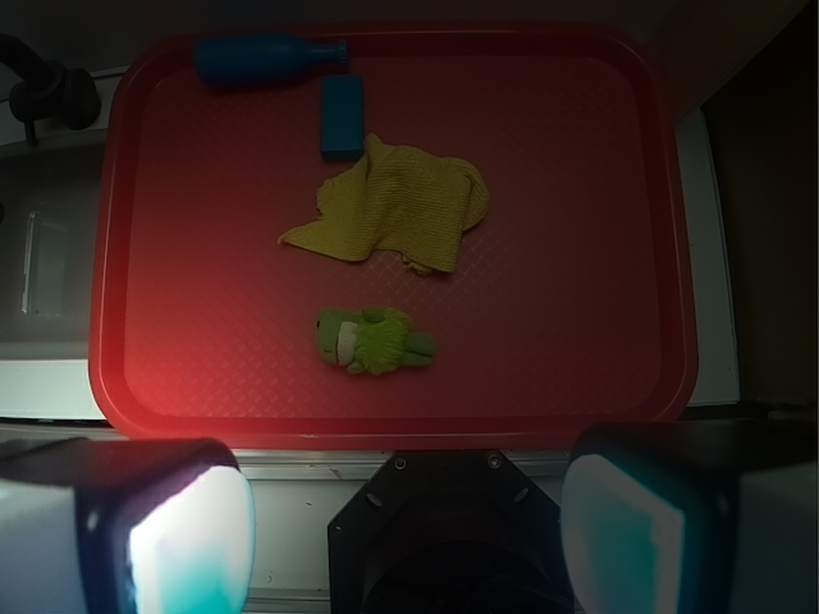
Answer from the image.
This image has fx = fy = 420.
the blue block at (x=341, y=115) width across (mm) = 31
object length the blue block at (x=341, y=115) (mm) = 66
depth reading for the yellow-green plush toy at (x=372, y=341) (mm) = 282
